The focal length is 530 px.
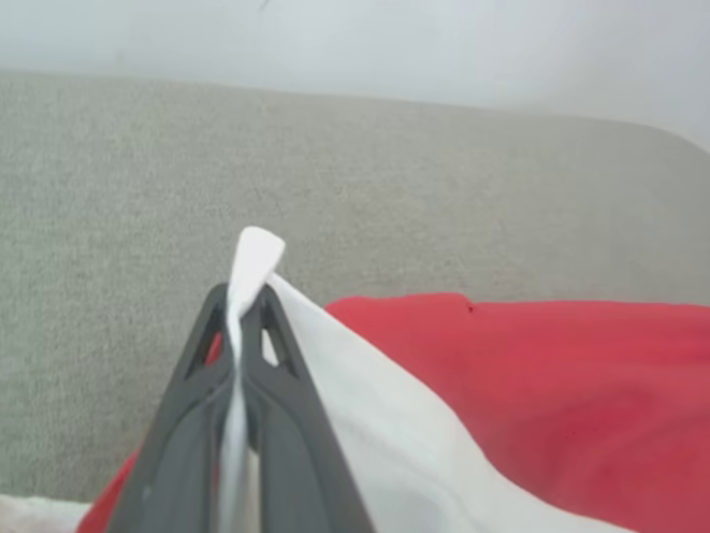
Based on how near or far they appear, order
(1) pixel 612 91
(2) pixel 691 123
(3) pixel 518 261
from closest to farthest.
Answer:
(3) pixel 518 261, (1) pixel 612 91, (2) pixel 691 123

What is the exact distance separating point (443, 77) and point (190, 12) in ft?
0.974

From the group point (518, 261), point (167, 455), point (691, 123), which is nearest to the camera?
point (167, 455)

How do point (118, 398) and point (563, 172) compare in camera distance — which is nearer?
point (118, 398)

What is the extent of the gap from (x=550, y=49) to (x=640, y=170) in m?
0.241

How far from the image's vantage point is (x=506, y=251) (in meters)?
0.310

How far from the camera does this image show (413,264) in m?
0.269

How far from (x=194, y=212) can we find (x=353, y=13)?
358mm

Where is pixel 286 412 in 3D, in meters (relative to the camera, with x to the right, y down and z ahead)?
(-0.010, 0.021, 0.074)

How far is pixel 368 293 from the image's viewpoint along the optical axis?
240 millimetres

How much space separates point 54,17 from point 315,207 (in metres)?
0.304

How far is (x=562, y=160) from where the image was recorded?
0.435 m

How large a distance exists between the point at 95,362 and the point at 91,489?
0.043 meters

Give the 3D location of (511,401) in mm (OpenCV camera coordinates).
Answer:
(64, 57, 234)

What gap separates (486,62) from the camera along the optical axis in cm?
62.6

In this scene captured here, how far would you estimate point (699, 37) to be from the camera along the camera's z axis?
75.2 centimetres

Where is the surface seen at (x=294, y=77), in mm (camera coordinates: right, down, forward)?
(-61, -191, 528)

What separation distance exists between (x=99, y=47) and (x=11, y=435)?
38.9 centimetres

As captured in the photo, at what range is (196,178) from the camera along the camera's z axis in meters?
0.250

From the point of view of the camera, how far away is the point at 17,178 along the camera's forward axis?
0.203 m

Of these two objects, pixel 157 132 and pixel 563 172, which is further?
pixel 563 172

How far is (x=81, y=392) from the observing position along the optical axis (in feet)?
0.504

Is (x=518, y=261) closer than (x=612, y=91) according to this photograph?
Yes
